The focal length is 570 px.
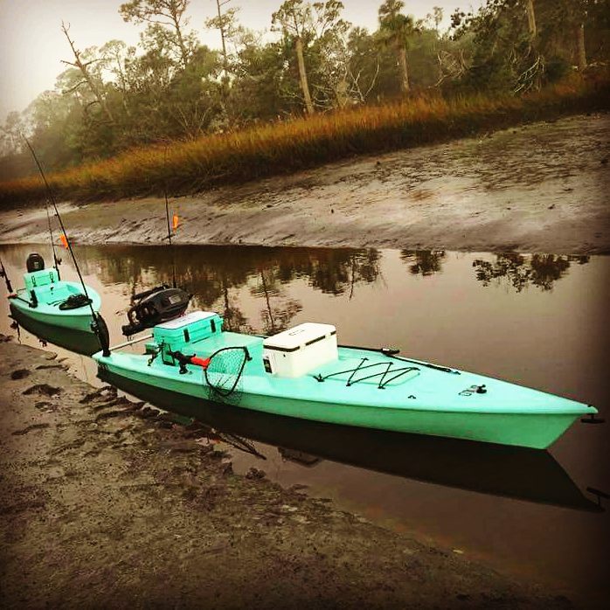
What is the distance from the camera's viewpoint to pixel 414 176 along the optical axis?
9.16 m

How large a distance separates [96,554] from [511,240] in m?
5.67

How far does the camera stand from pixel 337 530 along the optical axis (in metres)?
2.51

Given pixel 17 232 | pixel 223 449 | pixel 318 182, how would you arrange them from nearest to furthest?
pixel 223 449, pixel 318 182, pixel 17 232

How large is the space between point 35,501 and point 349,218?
21.6 feet

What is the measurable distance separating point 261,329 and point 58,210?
10340 millimetres

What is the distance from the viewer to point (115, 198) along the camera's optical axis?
13695mm

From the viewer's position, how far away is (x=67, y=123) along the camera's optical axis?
6926 millimetres

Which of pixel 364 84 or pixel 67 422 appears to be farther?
pixel 364 84

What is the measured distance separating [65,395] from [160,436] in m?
1.27

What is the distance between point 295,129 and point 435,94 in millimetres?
2601

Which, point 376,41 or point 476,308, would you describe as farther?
point 376,41

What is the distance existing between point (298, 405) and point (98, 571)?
158 centimetres

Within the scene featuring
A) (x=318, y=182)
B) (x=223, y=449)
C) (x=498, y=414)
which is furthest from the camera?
(x=318, y=182)

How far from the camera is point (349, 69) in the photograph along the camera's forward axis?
927 centimetres

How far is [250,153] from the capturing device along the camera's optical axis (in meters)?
11.5

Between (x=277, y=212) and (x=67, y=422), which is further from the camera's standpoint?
(x=277, y=212)

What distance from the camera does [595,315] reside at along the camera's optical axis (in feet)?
7.56

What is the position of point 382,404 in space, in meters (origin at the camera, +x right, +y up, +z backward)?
(0.44, -0.56, -3.24)

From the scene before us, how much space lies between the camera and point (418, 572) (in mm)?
2170

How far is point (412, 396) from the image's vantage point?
322 centimetres

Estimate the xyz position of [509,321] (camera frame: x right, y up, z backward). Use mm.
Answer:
(1699, -134, -4730)

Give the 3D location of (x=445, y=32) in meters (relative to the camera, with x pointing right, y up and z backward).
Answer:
(2.19, 4.25, -8.91)
